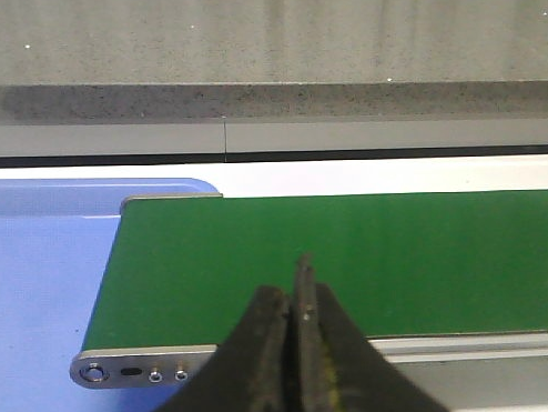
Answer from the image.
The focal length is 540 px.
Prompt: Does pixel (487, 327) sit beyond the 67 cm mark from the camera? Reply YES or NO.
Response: NO

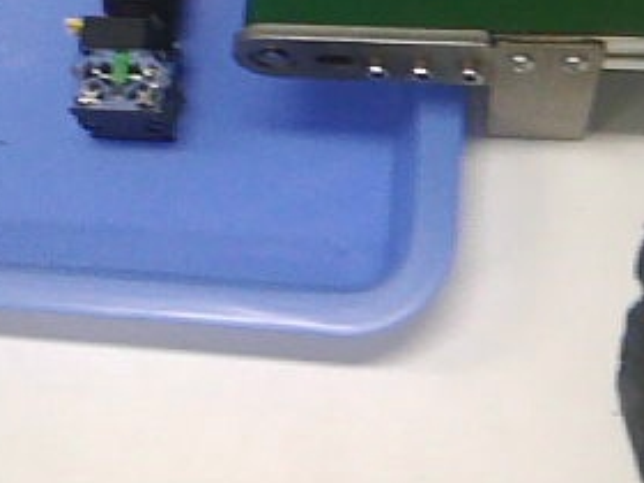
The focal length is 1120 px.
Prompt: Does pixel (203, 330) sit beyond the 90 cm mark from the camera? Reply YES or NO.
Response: NO

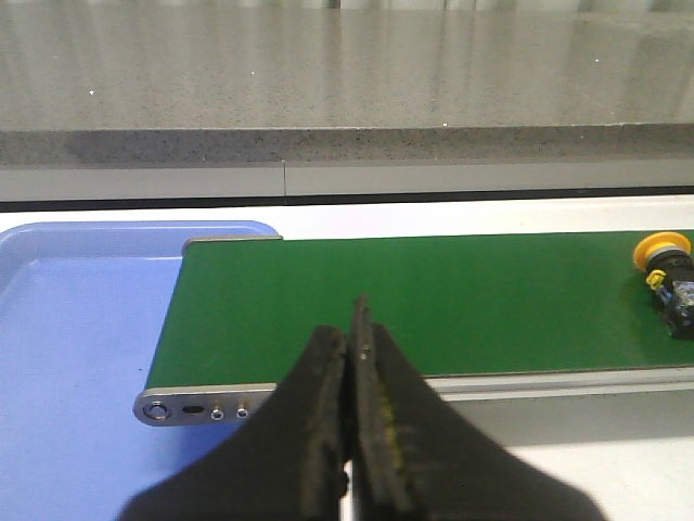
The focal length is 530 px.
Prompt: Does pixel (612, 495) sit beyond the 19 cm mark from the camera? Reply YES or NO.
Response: YES

